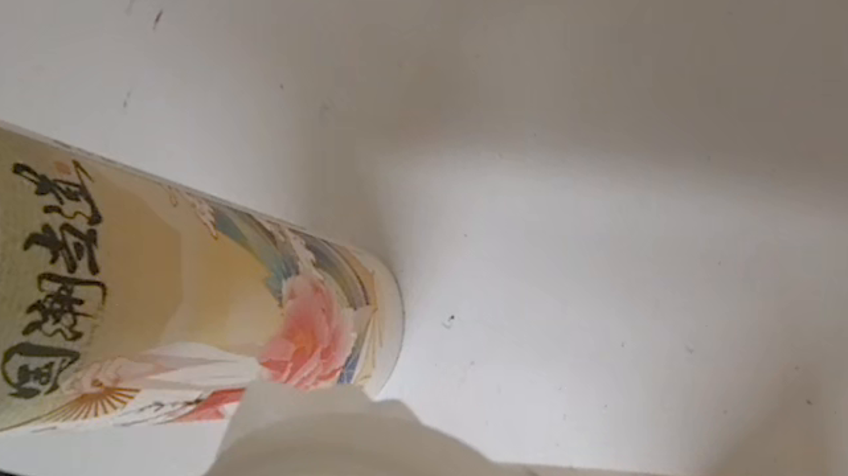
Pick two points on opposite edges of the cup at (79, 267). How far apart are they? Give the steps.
True size ~ 6.9 cm
Edge pixels: (17, 430), (119, 166)
Apparent size = sqrt((119 - 17)**2 + (430 - 166)**2) = 283 px
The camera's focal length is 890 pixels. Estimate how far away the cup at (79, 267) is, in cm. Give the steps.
Depth = focal length * true size / apparent size = 890 * 6.9 / 283 = 21.7 cm
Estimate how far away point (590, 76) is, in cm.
30.6
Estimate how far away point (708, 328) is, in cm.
27.7
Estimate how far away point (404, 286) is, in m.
0.34
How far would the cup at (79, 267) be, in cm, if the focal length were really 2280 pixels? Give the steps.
Depth = focal length * true size / apparent size = 2280 * 6.9 / 283 = 55.6 cm
